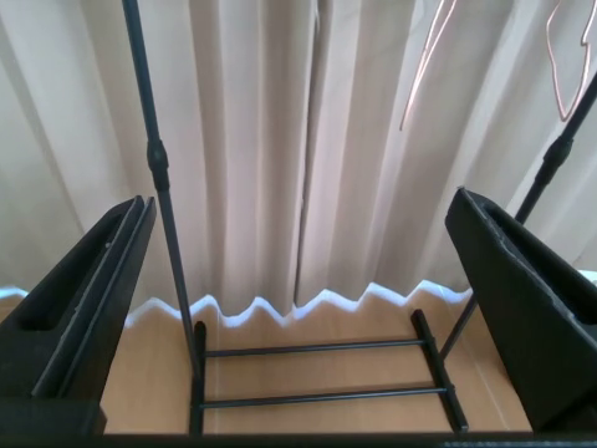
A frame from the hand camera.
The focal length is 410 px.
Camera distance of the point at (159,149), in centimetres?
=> roughly 66.3 cm
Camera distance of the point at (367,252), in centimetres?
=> roughly 135.5 cm
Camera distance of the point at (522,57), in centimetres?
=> roughly 100.9 cm
